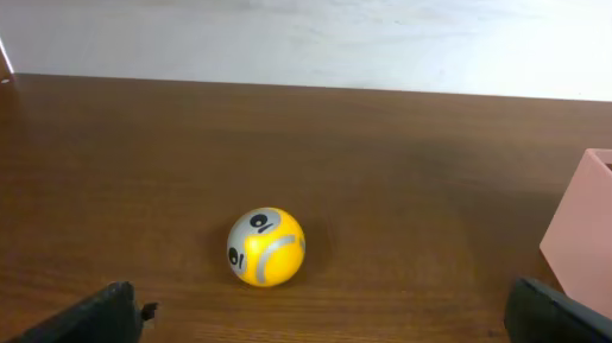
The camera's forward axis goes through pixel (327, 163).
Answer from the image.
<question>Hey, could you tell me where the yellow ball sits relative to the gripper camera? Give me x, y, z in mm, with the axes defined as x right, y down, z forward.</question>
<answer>-42, 52, 268</answer>
